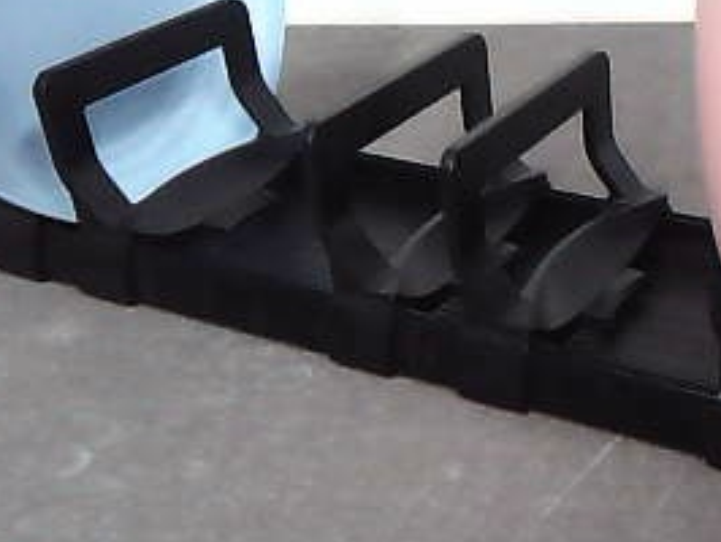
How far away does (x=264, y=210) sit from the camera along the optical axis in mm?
497

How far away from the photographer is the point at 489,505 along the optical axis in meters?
0.332

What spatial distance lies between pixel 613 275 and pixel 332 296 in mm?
95

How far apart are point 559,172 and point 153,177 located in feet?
0.539

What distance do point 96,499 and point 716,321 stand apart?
0.602 ft

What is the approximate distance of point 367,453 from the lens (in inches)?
14.15

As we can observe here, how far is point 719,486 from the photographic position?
1.074 ft

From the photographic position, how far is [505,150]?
0.378 m

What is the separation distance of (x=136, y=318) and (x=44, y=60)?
0.106 meters

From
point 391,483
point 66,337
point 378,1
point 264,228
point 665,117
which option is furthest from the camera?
point 378,1

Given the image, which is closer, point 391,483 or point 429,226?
point 391,483

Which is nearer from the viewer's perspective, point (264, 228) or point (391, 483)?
point (391, 483)

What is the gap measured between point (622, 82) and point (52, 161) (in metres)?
0.285

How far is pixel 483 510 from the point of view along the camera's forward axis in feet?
1.082

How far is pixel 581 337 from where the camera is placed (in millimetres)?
388

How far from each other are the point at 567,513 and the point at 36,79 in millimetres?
236

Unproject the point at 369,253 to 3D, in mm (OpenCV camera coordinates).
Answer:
(3, -6, 403)

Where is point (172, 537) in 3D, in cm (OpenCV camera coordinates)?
(-5.0, 7.2, 33.6)

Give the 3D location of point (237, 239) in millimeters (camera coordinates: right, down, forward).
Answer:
(-46, -11, 479)

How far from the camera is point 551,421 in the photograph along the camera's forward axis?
364mm

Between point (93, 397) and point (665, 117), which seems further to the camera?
point (665, 117)

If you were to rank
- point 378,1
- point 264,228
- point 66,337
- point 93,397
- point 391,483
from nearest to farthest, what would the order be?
point 391,483
point 93,397
point 66,337
point 264,228
point 378,1

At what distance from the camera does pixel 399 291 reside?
0.393 metres
